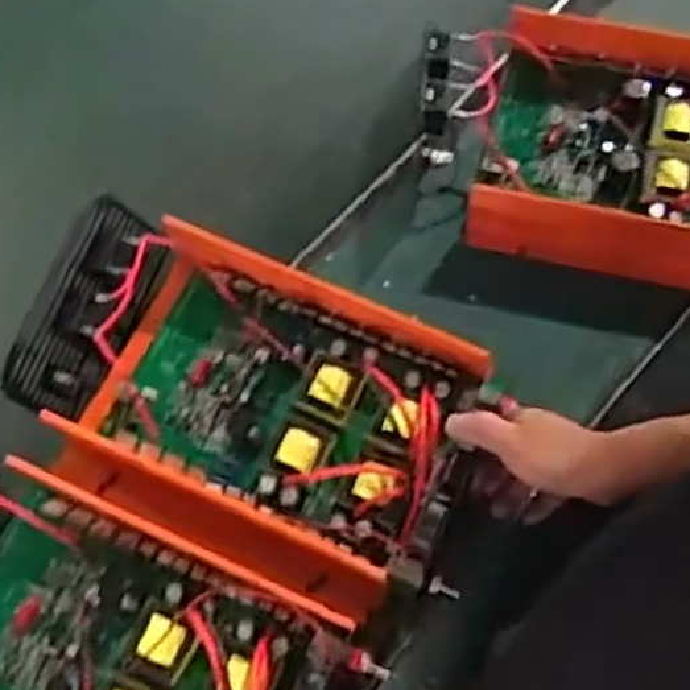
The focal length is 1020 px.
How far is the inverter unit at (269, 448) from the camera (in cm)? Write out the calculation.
Edge pixels: (41, 405), (423, 575)
Real size ≈ 33.4 cm
Size in pixels = √((423 - 41)² + (575 - 405)²) = 418 px
Distance = focal length × real size / size in pixels = 1020 × 33.4 / 418 = 81.5 cm
